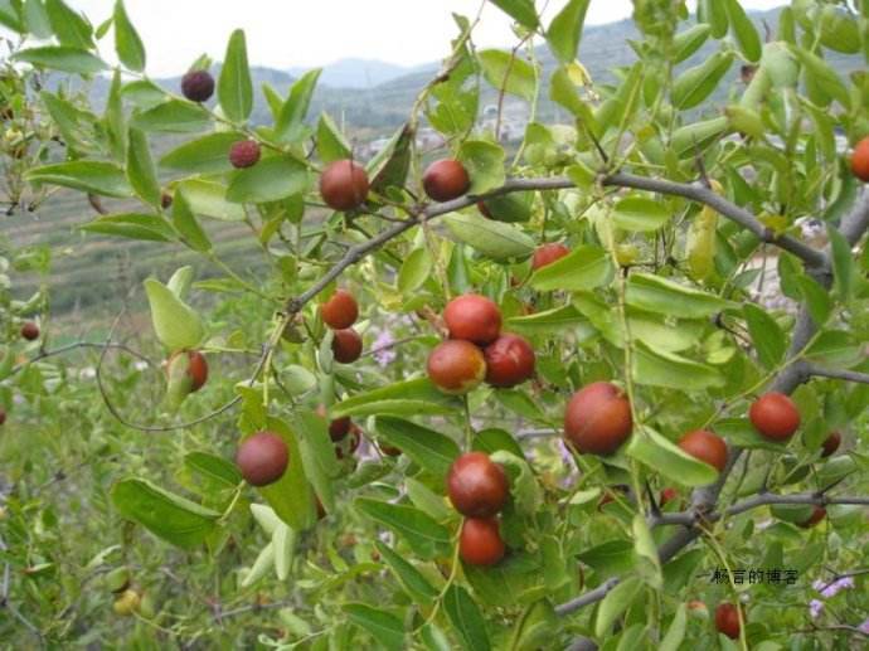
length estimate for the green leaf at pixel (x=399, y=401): 3.8 centimeters
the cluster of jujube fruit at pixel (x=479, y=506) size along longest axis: 3.4 centimeters
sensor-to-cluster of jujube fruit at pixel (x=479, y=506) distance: 44.2 centimeters
